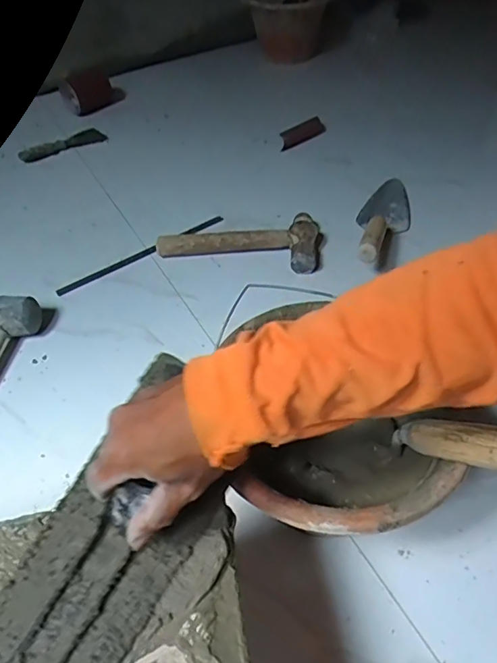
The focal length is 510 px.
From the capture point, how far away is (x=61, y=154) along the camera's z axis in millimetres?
1269

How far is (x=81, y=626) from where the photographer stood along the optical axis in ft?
1.12

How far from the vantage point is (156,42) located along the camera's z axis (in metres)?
1.65

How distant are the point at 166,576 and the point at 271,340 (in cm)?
19.3

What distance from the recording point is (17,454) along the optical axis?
0.67 metres

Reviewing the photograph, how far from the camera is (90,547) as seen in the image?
36.7cm

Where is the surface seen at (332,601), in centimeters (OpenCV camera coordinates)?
(8.7, 28.0, 52.9)

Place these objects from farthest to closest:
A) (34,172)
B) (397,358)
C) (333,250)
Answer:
(34,172)
(333,250)
(397,358)

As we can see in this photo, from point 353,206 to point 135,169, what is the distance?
50.5cm

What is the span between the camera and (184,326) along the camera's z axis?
809mm

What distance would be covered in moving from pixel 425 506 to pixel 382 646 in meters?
0.18

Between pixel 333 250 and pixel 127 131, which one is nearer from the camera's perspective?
pixel 333 250

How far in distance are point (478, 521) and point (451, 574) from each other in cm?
7.4

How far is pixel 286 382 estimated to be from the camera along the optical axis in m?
0.29

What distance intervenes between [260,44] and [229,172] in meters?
0.71

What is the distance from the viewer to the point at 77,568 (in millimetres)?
359

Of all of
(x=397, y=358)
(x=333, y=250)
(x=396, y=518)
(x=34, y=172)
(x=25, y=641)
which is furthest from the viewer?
(x=34, y=172)

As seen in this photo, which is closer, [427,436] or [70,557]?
[70,557]

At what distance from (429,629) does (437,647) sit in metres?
0.02

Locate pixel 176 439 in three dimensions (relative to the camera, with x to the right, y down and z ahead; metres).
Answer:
(-0.043, 0.065, 0.306)

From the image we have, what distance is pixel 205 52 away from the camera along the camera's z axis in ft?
5.45

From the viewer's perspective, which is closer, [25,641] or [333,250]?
[25,641]

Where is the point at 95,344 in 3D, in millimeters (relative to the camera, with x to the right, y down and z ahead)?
(-238, 20, 794)
